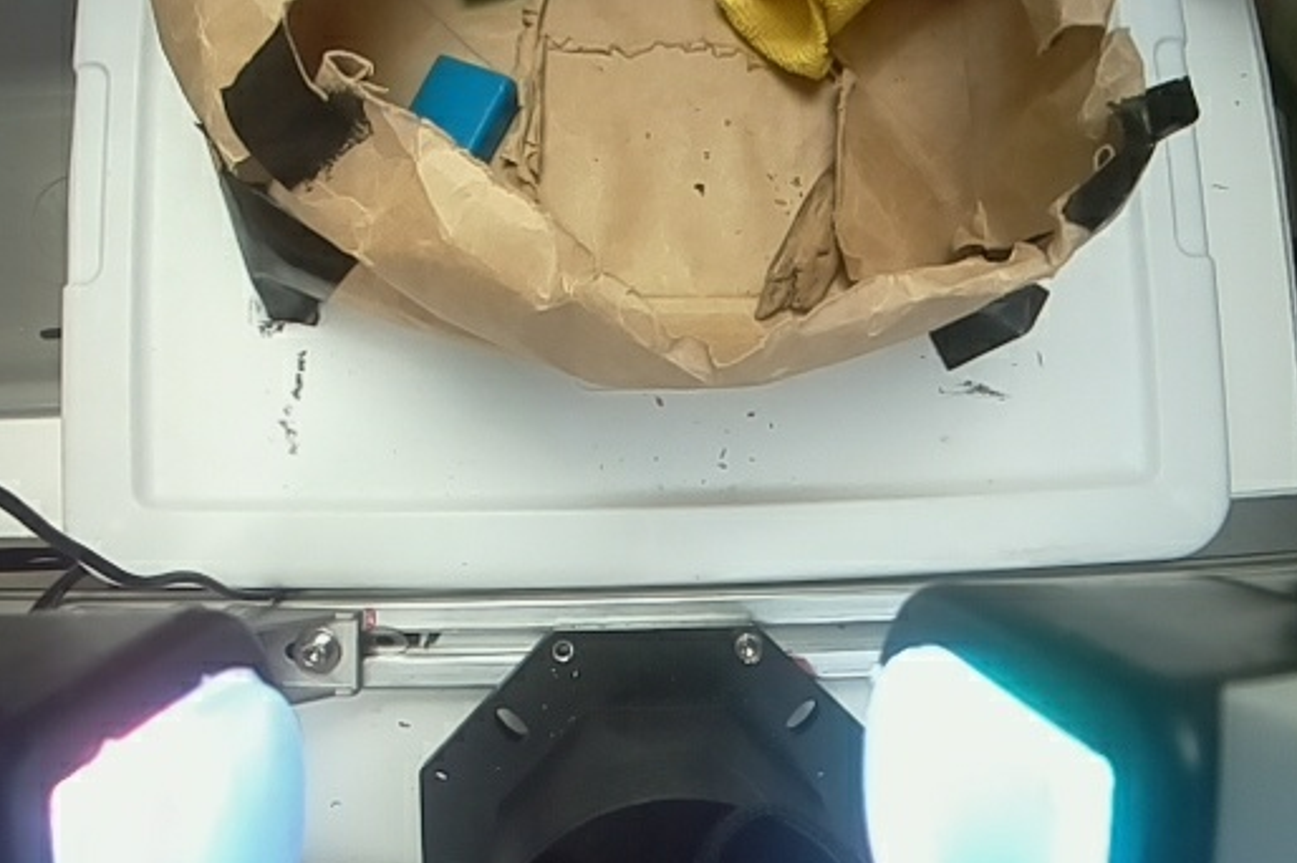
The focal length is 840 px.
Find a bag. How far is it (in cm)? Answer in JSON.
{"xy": [667, 170], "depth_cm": 30.1}
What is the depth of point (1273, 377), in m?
0.286
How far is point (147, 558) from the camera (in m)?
0.295
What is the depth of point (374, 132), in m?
0.179
